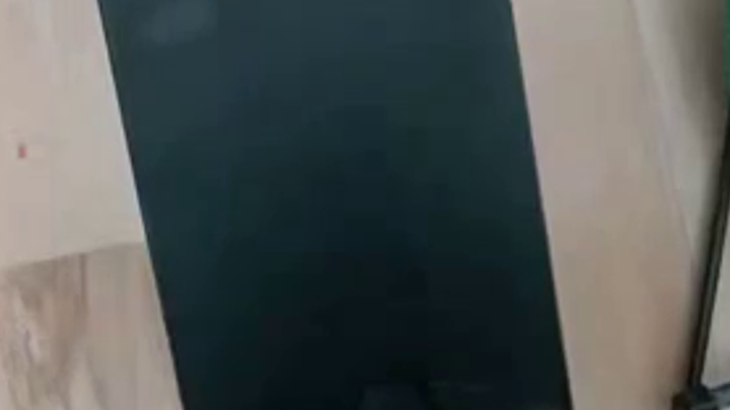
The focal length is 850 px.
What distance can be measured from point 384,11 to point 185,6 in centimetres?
3.6

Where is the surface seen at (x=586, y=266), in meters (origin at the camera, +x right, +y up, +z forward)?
(0.041, -0.012, 0.158)

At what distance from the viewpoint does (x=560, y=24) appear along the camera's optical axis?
0.16 metres

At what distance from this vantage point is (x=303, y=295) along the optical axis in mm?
157

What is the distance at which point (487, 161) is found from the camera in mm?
157

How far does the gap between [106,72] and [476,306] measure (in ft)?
0.26

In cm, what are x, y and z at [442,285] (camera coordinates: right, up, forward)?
(1.4, -1.5, 15.7)

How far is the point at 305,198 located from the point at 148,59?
0.04 metres

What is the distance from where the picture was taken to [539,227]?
0.517ft

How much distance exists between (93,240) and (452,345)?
69 millimetres

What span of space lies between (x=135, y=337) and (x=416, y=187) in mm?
59

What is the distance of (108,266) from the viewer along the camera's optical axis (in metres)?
0.16

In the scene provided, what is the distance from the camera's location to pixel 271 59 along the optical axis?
155 millimetres

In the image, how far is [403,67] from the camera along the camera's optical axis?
0.510ft

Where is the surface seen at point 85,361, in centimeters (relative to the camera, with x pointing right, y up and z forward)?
(-5.3, -2.9, 15.7)

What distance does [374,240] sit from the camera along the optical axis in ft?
0.51

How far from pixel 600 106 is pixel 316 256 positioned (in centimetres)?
5.8

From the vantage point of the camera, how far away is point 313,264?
15.7 cm
